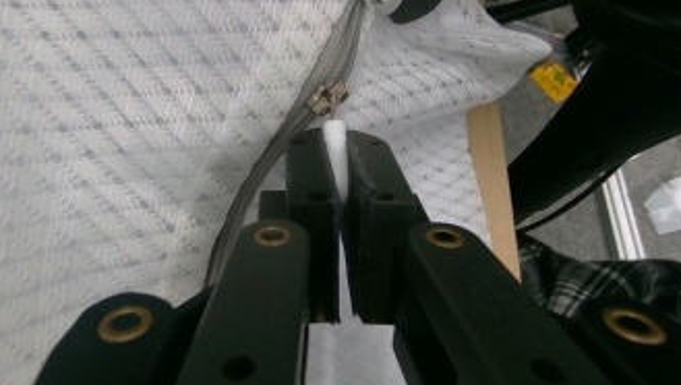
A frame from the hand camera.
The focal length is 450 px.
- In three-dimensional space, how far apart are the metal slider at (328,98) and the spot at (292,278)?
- 8.2 cm
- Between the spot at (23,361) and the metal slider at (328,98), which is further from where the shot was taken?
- The metal slider at (328,98)
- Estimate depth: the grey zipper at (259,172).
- 13.6 cm
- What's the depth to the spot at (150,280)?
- 12.7 cm
